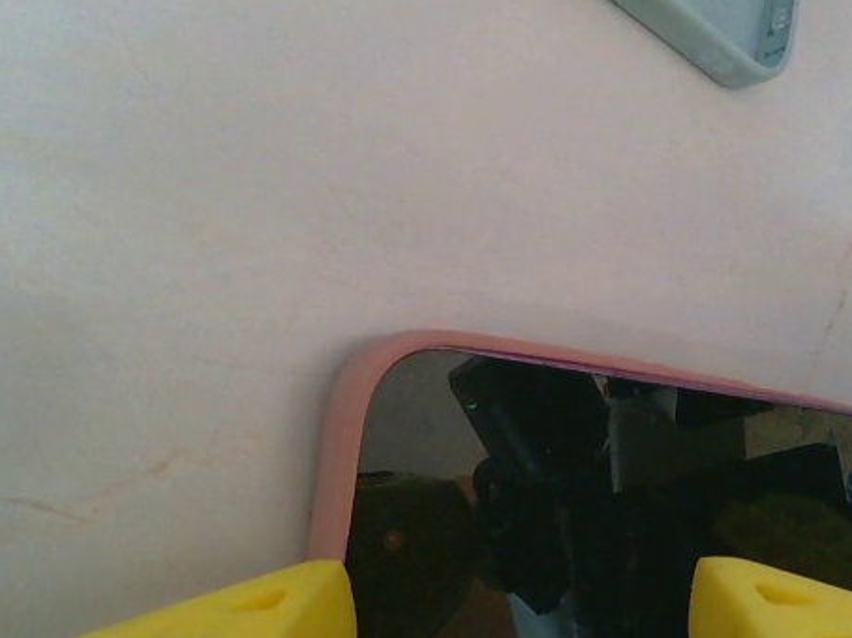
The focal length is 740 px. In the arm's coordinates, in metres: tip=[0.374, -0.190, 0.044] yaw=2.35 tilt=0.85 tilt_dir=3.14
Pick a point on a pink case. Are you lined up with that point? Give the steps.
Pink case: pixel (334, 473)
Spot straight below the gripper: (470, 580)
Offset right in the image ≈ -0.018 m
Offset up in the image ≈ 0.015 m
Image right, in the arm's axes = (cos(yaw), sin(yaw)) = (cos(2.35), sin(2.35)) = (-0.703, 0.711)
Image up, in the arm's axes = (-sin(yaw), cos(yaw)) = (-0.711, -0.703)
Move = offset right × image right + offset up × image up = -0.018 × (-0.703, 0.711) + 0.015 × (-0.711, -0.703) = (0.002, -0.023) m
New position = tip + move = (0.374, -0.190) + (0.002, -0.023) = (0.376, -0.213) m
Distance to move = √(0.002² + (-0.023)²) = 0.023 m
Lined up (within 0.02 m)? 0.023 ≥ 0.02, so no
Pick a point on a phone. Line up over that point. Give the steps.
Phone: pixel (657, 530)
Spot straight below the gripper: (470, 580)
Offset right in the image ≈ 0.036 m
Offset up in the image ≈ 0.004 m
Image right, in the arm's axes = (cos(yaw), sin(yaw)) = (cos(2.35), sin(2.35)) = (-0.703, 0.711)
Image up, in the arm's axes = (-sin(yaw), cos(yaw)) = (-0.711, -0.703)
Move = offset right × image right + offset up × image up = 0.036 × (-0.703, 0.711) + 0.004 × (-0.711, -0.703) = (-0.028, 0.023) m
New position = tip + move = (0.374, -0.190) + (-0.028, 0.023) = (0.346, -0.167) m
Distance to move = √((-0.028)² + 0.023²) = 0.036 m
Lined up already (within 0.02 m)? 0.036 ≥ 0.02, so no
